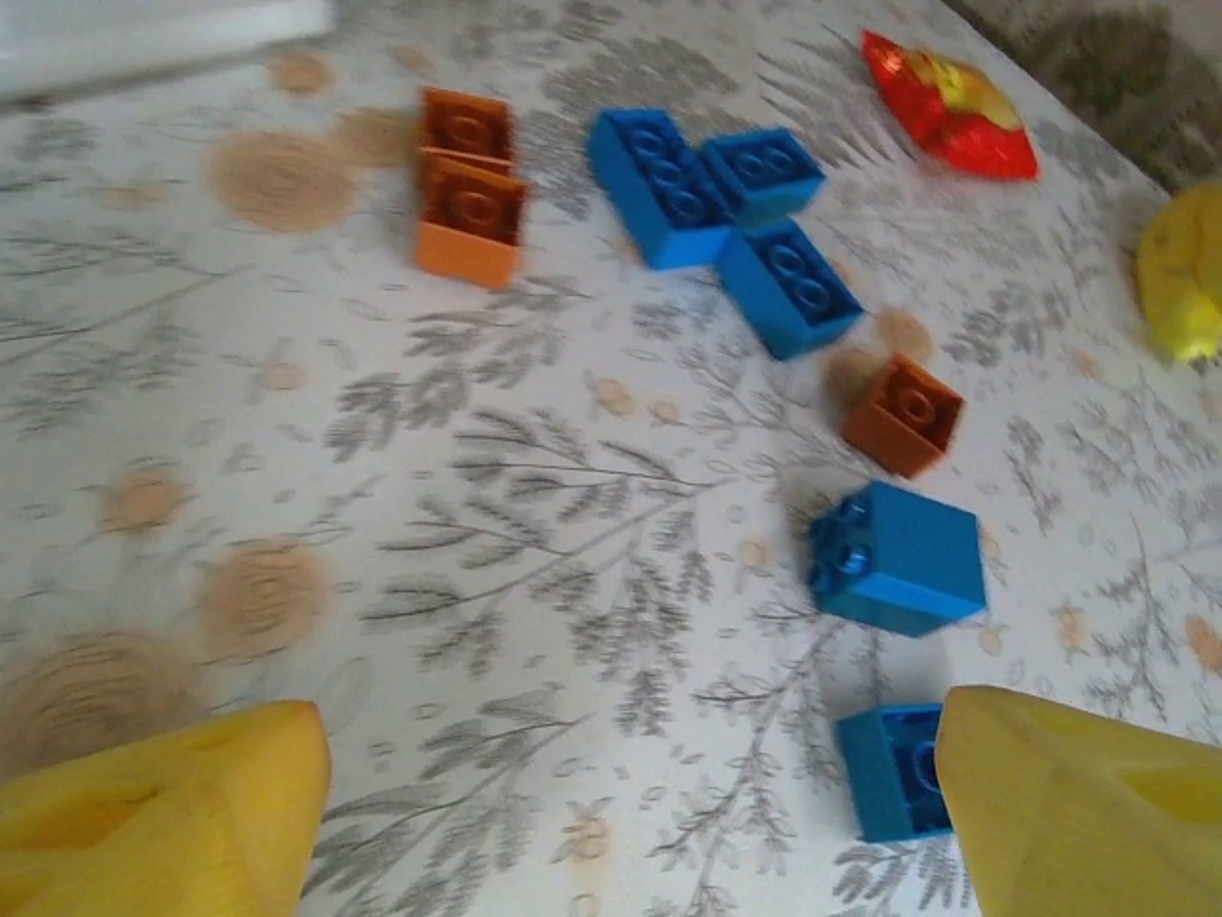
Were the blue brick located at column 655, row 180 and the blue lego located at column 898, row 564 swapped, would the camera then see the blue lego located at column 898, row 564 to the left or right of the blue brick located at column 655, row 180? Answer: Left
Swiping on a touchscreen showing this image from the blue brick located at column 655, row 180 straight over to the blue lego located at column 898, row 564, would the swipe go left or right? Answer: Right
